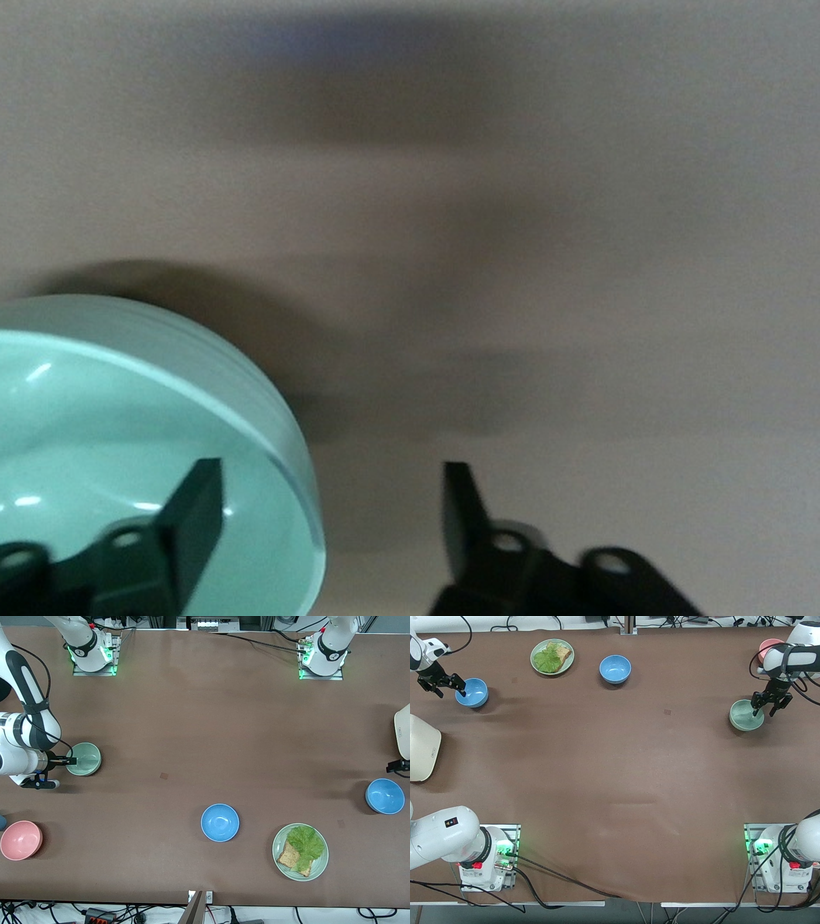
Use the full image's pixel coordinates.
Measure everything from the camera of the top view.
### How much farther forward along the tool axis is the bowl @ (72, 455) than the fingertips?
2.6 centimeters

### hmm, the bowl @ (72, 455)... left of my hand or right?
Left

